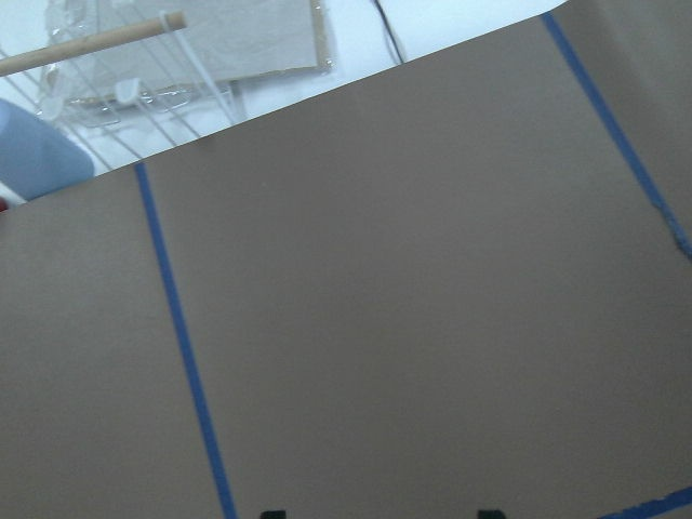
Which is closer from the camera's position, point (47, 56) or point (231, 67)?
point (47, 56)

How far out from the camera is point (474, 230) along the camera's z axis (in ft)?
1.355

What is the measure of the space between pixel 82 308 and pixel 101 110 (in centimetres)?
21.8

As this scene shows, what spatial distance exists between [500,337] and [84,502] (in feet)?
1.152

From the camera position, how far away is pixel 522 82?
17.34 inches

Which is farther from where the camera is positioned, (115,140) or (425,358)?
(115,140)

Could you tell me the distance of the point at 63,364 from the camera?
1.396ft

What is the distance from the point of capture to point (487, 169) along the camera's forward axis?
1.394 feet

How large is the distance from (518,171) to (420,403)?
0.207 m

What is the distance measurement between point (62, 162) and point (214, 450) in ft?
0.981

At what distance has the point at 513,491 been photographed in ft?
1.188

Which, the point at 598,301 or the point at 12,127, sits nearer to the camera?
the point at 598,301

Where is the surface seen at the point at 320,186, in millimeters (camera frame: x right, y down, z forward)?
(-23, -66, 439)

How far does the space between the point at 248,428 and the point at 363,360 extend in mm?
105

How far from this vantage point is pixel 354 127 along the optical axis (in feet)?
1.472

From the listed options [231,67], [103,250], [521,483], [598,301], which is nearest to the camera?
[521,483]

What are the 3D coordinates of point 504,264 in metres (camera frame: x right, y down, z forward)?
(0.126, 0.001, 0.403)

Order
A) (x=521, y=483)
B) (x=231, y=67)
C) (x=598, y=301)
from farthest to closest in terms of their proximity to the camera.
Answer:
1. (x=231, y=67)
2. (x=598, y=301)
3. (x=521, y=483)

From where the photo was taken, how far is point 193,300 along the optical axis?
1.398 feet

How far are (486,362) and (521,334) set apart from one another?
0.035 meters

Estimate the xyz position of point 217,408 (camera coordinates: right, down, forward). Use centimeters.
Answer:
(-10.3, 11.6, 40.1)

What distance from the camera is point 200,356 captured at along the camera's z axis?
41.3 cm

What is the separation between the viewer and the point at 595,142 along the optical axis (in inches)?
16.52
